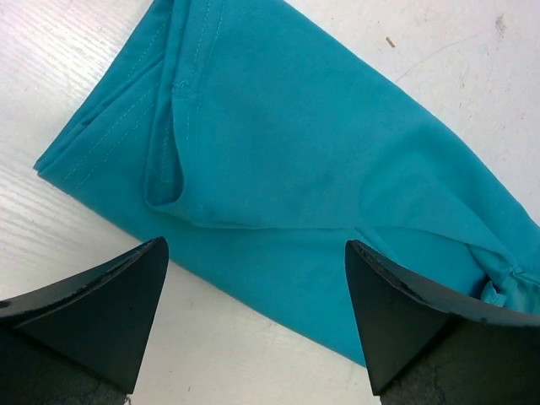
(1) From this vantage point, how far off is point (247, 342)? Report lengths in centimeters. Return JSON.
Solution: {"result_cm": 25.1}
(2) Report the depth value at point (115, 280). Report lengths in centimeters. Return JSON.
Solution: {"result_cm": 9.9}
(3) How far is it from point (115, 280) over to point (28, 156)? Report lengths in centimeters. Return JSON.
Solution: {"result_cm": 12.1}
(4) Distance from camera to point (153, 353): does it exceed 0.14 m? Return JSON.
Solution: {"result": true}
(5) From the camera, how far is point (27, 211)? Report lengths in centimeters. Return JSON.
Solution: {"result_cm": 17.8}
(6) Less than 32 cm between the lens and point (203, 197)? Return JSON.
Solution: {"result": true}
